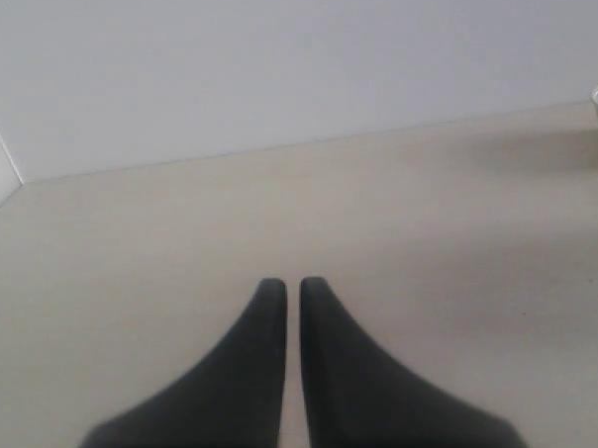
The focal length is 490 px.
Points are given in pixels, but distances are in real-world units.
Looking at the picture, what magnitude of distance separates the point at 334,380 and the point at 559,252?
1.308 ft

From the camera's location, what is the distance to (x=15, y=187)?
0.729 metres

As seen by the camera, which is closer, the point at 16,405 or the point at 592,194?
the point at 16,405

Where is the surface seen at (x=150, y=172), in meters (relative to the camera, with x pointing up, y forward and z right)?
(0.074, 0.699, -0.213)

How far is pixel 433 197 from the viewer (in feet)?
1.705

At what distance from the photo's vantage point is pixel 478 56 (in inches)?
24.91

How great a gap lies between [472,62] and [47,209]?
597 mm

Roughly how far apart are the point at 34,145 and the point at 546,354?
69.0 centimetres

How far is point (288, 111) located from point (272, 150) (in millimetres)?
63

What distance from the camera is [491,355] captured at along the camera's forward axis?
1.117ft

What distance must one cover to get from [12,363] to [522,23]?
662mm

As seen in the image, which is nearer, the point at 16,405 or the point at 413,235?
the point at 16,405

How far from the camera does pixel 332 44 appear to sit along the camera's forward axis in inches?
24.41

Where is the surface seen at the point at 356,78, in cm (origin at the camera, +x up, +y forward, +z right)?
(19.6, 64.9, 7.8)

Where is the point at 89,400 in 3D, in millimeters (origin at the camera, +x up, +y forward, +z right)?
(-128, 364, -153)

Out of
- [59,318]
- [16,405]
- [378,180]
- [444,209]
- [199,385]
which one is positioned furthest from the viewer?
[378,180]

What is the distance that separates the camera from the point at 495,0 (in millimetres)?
588

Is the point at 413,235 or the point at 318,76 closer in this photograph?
the point at 413,235

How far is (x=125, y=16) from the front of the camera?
1.951 ft

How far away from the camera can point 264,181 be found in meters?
0.621

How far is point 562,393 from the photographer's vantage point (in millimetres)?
310

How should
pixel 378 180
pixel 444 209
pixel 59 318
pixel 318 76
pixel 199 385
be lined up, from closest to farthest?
pixel 199 385, pixel 59 318, pixel 444 209, pixel 378 180, pixel 318 76

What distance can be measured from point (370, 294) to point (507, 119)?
1.294 ft
